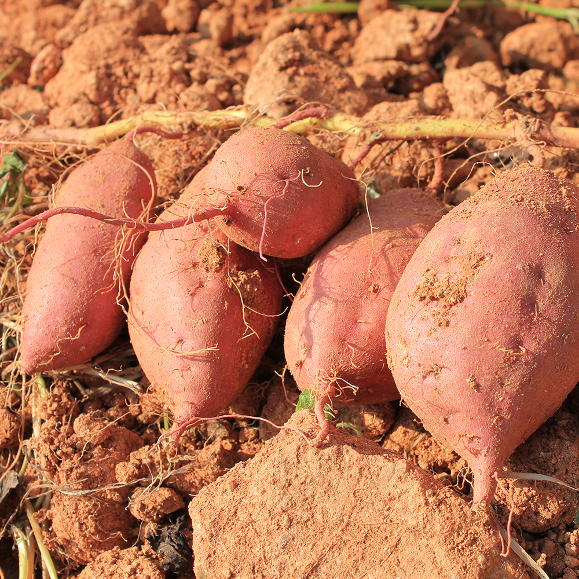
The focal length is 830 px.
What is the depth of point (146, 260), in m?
0.468
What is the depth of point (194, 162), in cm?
54.8
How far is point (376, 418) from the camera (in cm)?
45.1
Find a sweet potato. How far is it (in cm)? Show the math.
Pixel: (200, 315)
Opposite edges: (198, 176), (202, 417)
Apparent size = √((202 - 198)² + (417 - 176)²) = 241 px
True size ≈ 13.0 cm
Depth = focal length · true size / apparent size = 830 · 13.0 / 241 = 44.8 cm
